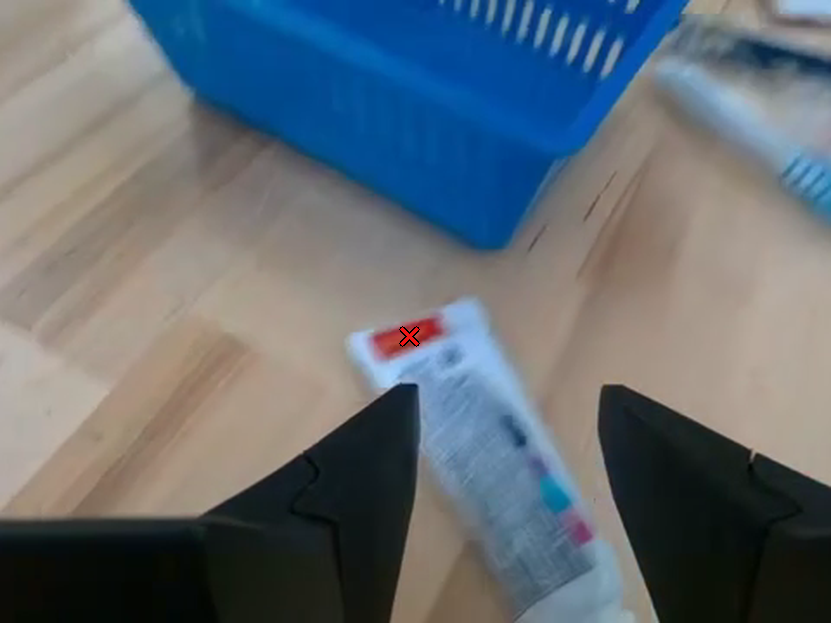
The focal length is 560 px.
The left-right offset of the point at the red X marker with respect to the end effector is 0.024 m to the left.
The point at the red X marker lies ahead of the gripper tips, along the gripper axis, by 0.039 m.
